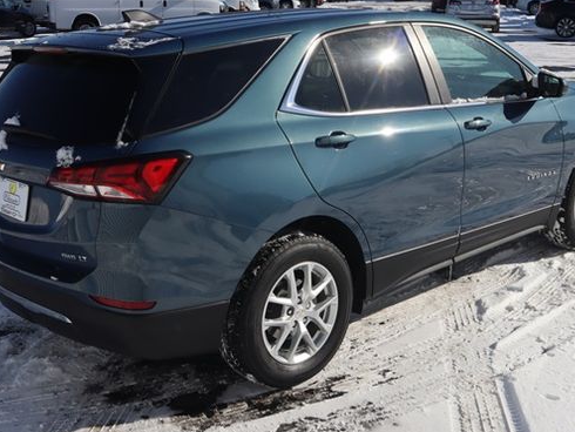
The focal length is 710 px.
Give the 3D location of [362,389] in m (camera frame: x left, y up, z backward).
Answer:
(-0.35, -0.82, -3.40)

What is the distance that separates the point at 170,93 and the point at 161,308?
886 mm

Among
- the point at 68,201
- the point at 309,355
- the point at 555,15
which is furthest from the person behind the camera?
the point at 555,15

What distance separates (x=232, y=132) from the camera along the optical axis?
9.90 ft

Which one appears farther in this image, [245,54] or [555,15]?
[555,15]

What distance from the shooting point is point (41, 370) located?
3.56 metres

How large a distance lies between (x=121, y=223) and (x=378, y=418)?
1403 millimetres

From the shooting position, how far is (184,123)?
2.93 meters

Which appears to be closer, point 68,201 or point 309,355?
point 68,201

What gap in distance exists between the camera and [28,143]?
10.1 ft

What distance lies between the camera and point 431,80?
12.9 feet

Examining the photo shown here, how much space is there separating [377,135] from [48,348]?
2.04 m

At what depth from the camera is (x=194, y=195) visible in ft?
9.46

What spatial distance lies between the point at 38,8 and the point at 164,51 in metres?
24.0

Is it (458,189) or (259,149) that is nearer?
(259,149)

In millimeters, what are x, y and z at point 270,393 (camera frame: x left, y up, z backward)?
(80, -841, -3399)

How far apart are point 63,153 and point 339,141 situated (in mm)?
1243

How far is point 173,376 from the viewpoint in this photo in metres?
3.56

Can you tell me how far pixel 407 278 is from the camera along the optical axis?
3.86 m

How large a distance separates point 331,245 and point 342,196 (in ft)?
0.79

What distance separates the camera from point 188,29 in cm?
332

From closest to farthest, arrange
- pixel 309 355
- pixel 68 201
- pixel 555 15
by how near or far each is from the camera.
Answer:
pixel 68 201
pixel 309 355
pixel 555 15

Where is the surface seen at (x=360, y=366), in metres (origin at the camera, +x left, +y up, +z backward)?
(-0.37, -0.76, -3.60)
